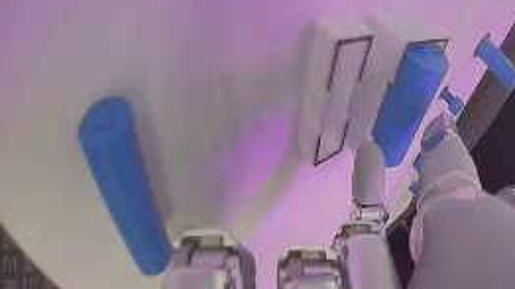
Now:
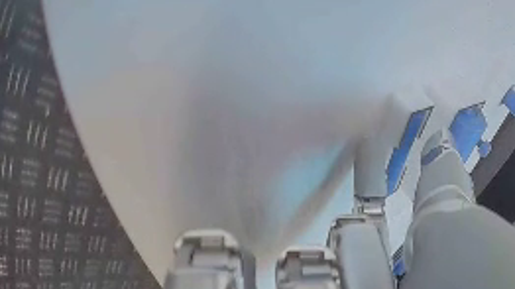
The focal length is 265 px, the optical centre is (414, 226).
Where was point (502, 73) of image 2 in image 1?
[471, 13]
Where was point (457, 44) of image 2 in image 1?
out of view
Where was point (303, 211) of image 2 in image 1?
[219, 176]
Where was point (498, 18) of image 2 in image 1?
out of view
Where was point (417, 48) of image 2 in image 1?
out of view
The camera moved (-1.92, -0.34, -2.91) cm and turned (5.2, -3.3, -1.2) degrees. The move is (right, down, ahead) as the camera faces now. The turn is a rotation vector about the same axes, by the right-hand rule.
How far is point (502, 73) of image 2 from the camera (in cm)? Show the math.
Same point in image 1: (471, 13)
Lens distortion: too large to triangulate
Depth ≈ 21.9 cm
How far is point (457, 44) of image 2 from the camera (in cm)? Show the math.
Same point in image 1: out of view, so can't triangulate
Depth ≈ 13.3 cm
